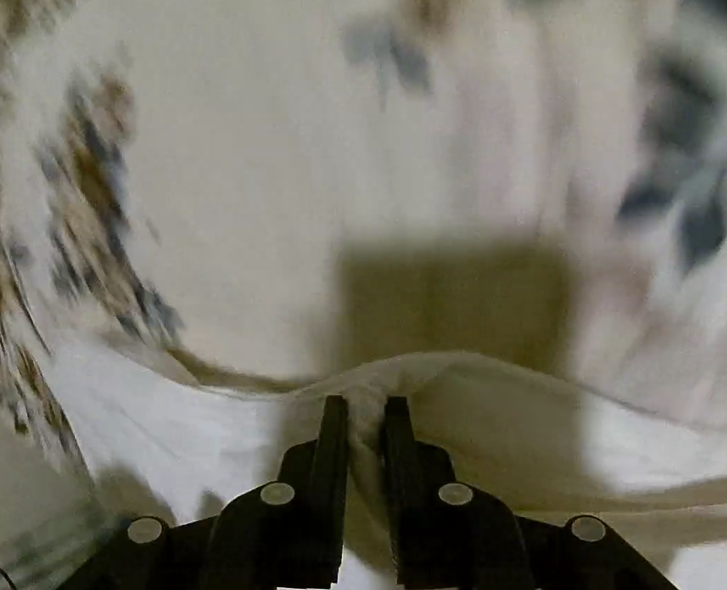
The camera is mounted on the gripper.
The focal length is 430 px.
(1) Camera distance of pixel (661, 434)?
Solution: 111 mm
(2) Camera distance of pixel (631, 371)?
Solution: 118 mm
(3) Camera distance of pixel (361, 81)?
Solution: 151 mm
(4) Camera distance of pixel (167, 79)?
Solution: 192 mm
